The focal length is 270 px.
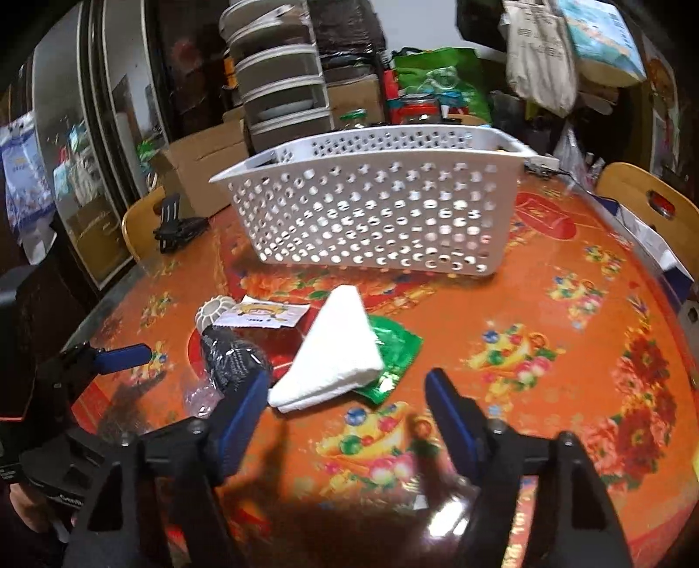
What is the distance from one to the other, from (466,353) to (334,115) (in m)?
1.073

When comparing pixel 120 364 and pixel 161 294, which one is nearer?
pixel 120 364

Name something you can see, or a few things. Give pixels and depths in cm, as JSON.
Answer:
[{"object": "green foil packet", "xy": [393, 350], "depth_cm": 17.9}, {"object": "white folded triangular cloth", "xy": [337, 350], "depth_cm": 15.7}]

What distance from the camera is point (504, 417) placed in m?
0.136

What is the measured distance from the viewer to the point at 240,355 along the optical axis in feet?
0.523

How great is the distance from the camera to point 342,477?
0.132 meters

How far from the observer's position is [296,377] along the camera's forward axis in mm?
160

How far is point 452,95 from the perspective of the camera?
0.769m

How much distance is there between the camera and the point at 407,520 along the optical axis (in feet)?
0.346

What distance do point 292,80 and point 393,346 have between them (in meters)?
0.682

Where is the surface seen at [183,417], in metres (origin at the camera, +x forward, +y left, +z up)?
(0.175, 0.133, -0.096)

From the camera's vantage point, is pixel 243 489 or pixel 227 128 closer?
pixel 243 489

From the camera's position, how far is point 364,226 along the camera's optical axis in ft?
0.732

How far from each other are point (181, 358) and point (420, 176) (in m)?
0.266

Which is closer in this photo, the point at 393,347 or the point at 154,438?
the point at 154,438

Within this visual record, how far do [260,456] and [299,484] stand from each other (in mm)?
34

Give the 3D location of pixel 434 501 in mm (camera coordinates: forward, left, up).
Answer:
(111, -48, -110)

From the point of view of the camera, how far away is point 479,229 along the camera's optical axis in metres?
0.187
